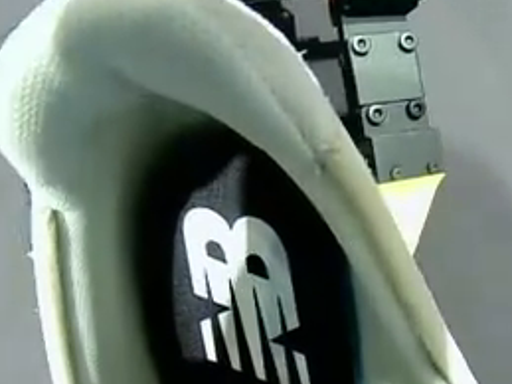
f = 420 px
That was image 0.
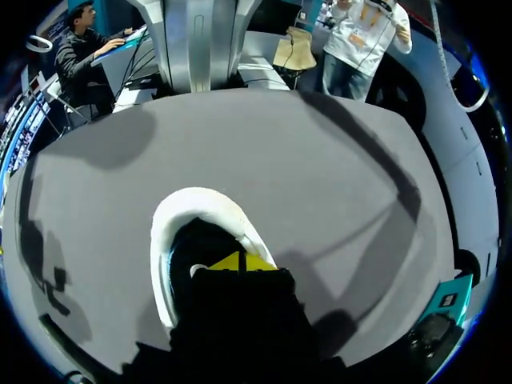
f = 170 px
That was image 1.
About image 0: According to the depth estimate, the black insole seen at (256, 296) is 10.9cm from the camera.
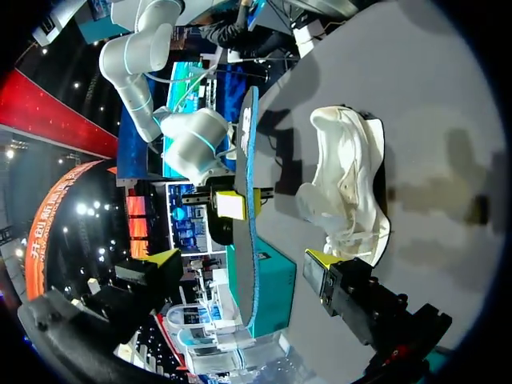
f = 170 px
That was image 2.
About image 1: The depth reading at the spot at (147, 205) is 17.9cm.
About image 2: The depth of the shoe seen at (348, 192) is 18.3cm.
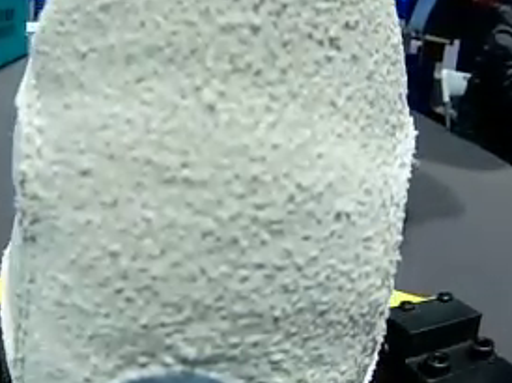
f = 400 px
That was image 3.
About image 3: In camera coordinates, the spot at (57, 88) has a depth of 4.7cm.
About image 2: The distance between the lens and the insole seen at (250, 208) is 14.3cm.
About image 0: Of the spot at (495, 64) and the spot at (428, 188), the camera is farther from the spot at (495, 64).
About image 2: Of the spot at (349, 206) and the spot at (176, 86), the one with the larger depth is the spot at (176, 86).
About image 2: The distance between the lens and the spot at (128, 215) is 466.3cm.
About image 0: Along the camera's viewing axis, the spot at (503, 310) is 14.1cm out.
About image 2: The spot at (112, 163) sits 407.8cm from the camera.
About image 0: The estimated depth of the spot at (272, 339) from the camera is 10.8cm.
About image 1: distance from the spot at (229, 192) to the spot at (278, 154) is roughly 9.3cm
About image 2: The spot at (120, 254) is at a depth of 425.9cm.
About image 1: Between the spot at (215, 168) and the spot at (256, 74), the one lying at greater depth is the spot at (256, 74).
